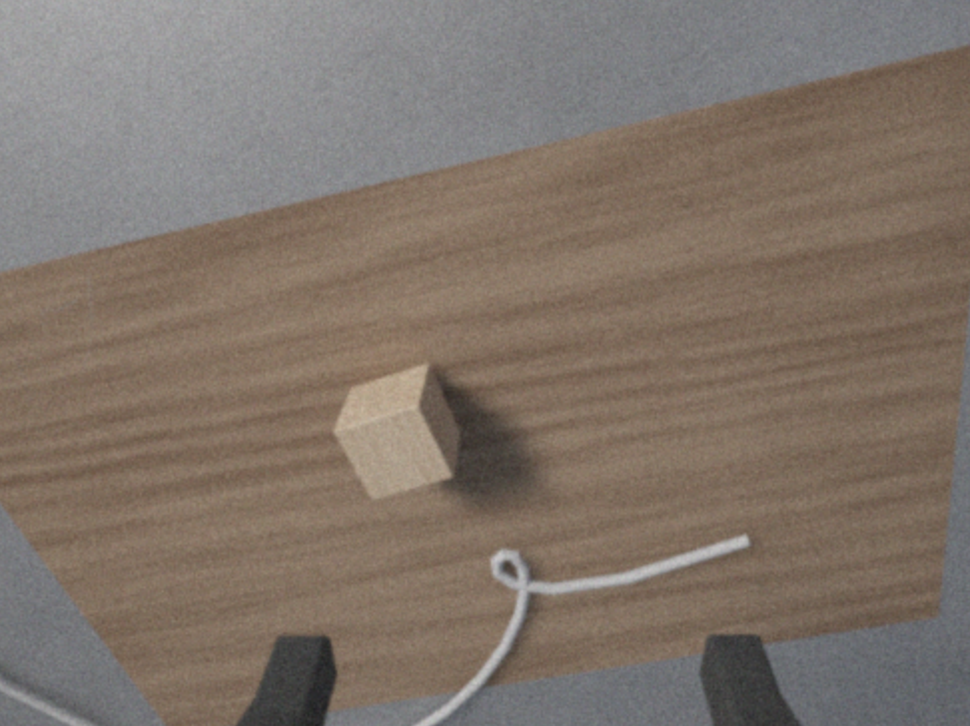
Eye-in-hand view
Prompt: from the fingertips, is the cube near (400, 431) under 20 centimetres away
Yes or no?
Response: Yes.

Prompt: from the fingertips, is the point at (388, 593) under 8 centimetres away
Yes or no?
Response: No.

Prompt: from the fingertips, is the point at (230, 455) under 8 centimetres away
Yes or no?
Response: No.

